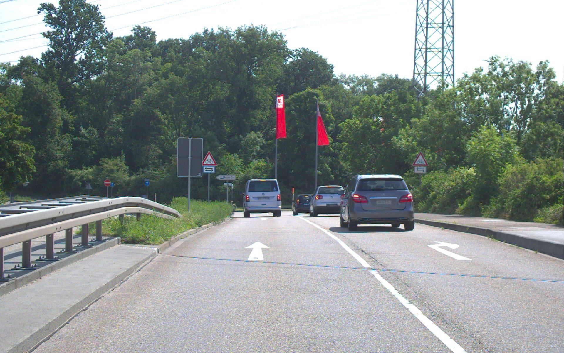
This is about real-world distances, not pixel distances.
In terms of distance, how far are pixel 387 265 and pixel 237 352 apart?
8.22m

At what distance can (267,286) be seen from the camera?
13.4 meters

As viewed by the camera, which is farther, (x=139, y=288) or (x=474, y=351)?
(x=139, y=288)

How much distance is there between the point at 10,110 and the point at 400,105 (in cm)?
2824

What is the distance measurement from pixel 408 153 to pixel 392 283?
53482 mm

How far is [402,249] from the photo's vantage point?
20234 millimetres

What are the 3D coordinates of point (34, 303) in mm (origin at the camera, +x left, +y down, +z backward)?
(2508, 1317, -10273)

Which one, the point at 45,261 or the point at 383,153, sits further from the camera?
the point at 383,153

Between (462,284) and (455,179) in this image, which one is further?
(455,179)

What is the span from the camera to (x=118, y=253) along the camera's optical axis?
1692 centimetres

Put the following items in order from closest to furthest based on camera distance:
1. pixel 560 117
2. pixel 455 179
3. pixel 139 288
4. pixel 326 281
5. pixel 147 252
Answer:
pixel 139 288
pixel 326 281
pixel 147 252
pixel 455 179
pixel 560 117

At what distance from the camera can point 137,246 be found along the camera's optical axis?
60.8ft

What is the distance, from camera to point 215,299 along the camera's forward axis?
12101mm

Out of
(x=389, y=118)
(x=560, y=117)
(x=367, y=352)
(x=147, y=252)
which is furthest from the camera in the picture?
(x=389, y=118)

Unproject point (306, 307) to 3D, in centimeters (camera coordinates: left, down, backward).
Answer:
(-30, 151, -1137)

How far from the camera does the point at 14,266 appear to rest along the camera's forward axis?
13074 mm

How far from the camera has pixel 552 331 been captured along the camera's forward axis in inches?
380

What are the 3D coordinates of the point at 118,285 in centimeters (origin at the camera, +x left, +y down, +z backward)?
(201, 139, -1247)

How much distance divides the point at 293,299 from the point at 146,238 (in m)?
6.99

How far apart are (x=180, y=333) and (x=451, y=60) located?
65.8m

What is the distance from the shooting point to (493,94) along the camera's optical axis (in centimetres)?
5516

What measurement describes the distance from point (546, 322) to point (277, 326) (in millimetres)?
2772

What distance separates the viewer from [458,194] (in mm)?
43039
